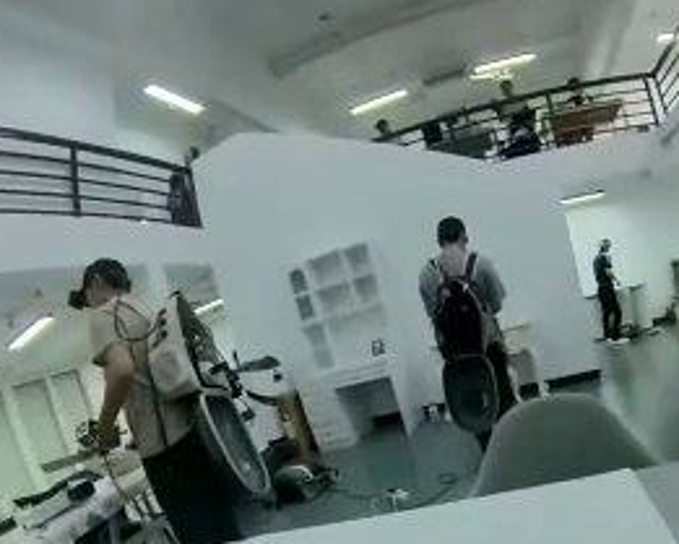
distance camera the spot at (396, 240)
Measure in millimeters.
I'd estimate 4107 millimeters.

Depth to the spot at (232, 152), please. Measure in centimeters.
510.0 centimeters from the camera.

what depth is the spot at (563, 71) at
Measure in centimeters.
The spot at (563, 71) sits about 772.7 centimeters away.

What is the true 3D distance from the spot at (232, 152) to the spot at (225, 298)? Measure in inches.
I get 66.8 inches.

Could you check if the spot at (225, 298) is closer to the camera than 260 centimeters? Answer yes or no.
no

